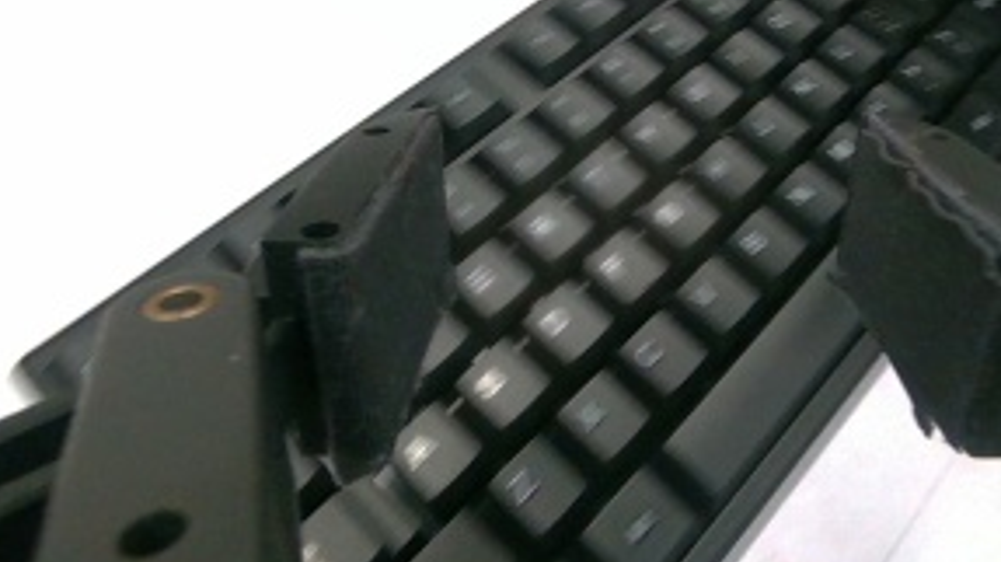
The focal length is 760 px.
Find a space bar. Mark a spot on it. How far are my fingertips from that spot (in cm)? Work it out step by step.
Where the fingertips would meet: at (630, 204), depth ≈ 10.8 cm
Space bar: at (716, 445), depth ≈ 15.3 cm
Forward = object depth - fingertip depth = 15.3 - 10.8 = 4.5 cm
Right of the fingertips ≈ 1.9 cm
Down from the fingertips ≈ 4.6 cm
Distance = sqrt(forward^2 + right^2 + down^2) = sqrt(4.5^2 + 1.9^2 + 4.6^2) = 6.7 cm
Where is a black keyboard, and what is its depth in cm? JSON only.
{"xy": [650, 350], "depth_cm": 16.0}
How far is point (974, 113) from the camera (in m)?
0.203
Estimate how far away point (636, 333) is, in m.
0.168
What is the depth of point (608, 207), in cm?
17.5
